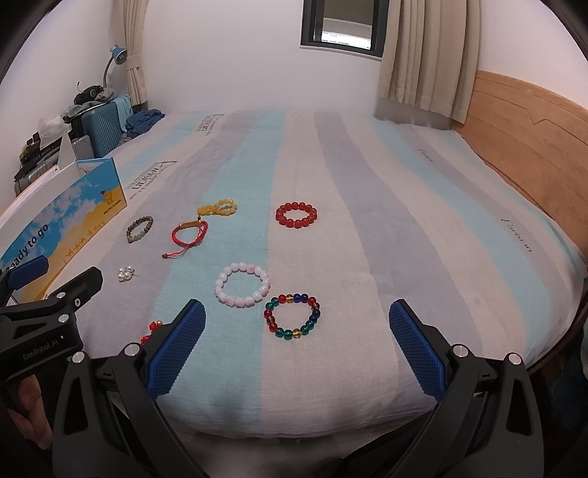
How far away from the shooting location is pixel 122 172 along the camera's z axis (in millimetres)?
563

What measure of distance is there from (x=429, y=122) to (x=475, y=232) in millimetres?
1154

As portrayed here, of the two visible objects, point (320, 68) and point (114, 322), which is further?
point (320, 68)

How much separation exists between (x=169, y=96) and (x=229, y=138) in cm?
72.2

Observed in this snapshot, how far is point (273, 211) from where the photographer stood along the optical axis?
1.338 ft

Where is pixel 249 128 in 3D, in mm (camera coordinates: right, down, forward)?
(-227, -497, 909)

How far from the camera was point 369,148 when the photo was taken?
0.801m

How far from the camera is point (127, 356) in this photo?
54 mm

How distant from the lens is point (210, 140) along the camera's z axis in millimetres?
786

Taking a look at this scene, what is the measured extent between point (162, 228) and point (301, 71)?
45.45 inches

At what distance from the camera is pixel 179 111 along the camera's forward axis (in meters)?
1.077

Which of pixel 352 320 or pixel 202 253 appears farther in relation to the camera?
pixel 202 253

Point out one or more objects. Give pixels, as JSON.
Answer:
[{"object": "white bracelet", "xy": [243, 284]}]

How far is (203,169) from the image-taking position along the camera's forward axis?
1.846ft

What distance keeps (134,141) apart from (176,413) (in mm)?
1182

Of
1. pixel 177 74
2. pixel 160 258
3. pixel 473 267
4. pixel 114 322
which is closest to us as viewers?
pixel 114 322

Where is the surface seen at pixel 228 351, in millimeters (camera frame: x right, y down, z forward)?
(-77, 120, 212)

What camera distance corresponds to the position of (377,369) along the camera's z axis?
0.204 metres
